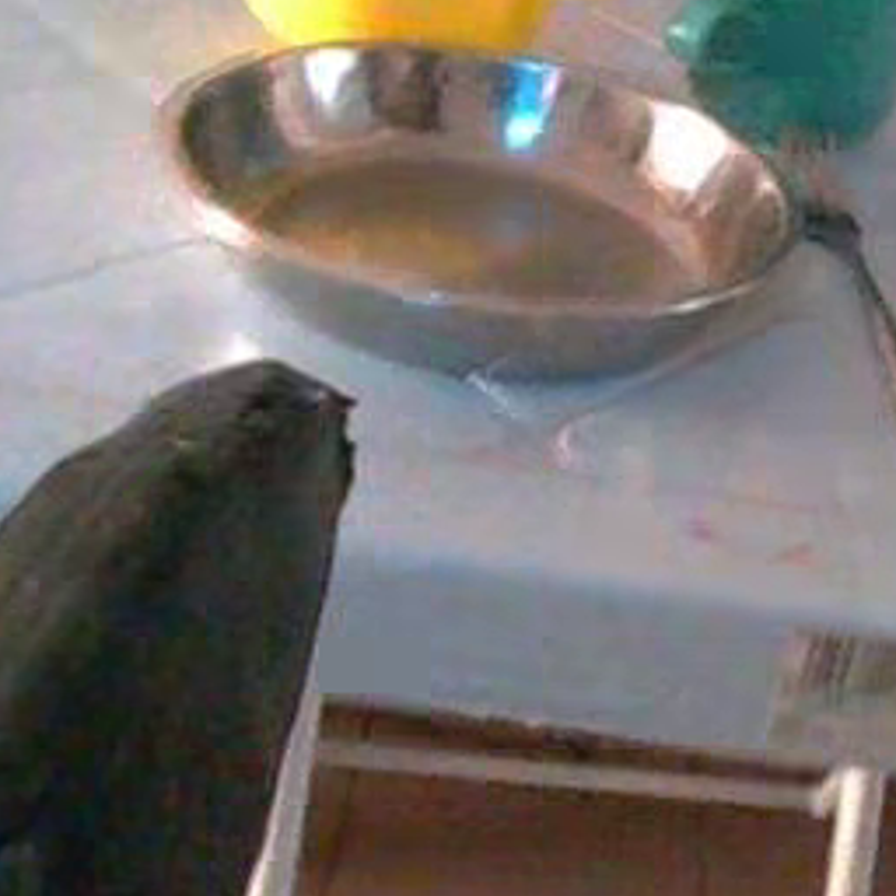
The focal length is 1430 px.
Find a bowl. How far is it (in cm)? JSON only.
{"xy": [470, 215], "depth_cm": 39.3}
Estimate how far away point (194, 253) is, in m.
0.351
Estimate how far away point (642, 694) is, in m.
0.285
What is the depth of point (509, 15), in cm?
45.0
